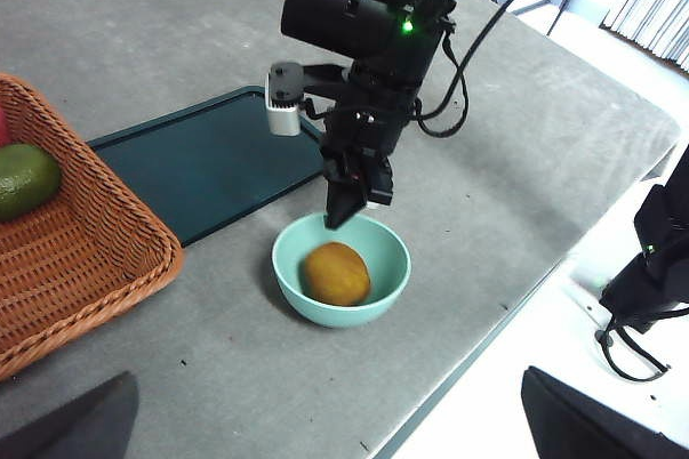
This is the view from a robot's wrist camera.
Compute the distance between the fingertips and the orange-brown fruit. No need to be exact.
Answer: 334mm from the fingertips.
Compute the distance between the fingertips and the wicker basket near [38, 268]. No need to be exact.
Answer: That's about 392mm.
The mint-teal bowl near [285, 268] within 230mm of the fingers' ends? Reply YES or NO.
Answer: NO
